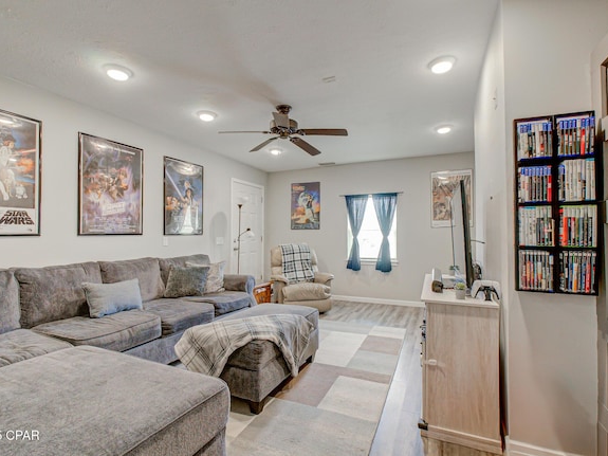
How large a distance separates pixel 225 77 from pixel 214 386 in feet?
7.84

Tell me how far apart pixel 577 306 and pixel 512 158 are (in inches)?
32.9

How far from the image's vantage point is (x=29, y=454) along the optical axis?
95 cm

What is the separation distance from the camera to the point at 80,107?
126 inches

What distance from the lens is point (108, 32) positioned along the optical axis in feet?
6.73

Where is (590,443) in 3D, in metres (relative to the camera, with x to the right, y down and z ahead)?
(1.44, 1.08, 1.55)

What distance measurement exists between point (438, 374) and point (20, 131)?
3884 mm

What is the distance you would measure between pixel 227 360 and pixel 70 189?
8.01ft

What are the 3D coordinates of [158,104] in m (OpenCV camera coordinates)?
(-1.53, -1.29, 3.21)

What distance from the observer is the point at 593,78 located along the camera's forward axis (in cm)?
158

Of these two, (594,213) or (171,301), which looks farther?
(171,301)

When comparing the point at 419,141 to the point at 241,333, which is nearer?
the point at 241,333

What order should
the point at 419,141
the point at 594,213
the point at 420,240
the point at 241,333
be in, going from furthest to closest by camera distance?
the point at 420,240 > the point at 419,141 > the point at 241,333 > the point at 594,213

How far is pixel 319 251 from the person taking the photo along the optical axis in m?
6.18

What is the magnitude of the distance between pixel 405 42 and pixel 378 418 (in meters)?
2.62

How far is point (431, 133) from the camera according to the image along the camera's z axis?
4161 millimetres

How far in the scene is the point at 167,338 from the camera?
112 inches

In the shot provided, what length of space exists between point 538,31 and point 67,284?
3.91m

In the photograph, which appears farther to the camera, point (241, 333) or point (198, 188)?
point (198, 188)

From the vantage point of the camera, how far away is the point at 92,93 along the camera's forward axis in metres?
2.96

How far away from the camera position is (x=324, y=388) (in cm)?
249

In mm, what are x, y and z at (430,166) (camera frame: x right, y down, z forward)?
(2190, -1059, 5337)

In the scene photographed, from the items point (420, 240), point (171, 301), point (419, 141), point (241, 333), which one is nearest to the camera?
point (241, 333)
